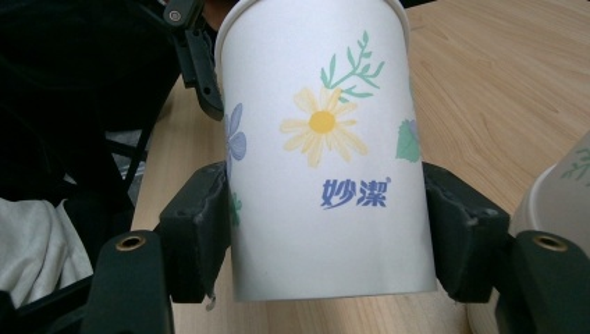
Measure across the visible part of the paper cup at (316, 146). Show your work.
True size: about 5.2 cm
Opposite edges: (229, 154), (416, 139)
Apparent size = sqrt((416 - 229)^2 + (154 - 139)^2) = 188 px
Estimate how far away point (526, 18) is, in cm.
40.2
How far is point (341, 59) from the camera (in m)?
0.078
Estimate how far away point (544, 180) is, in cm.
11.5
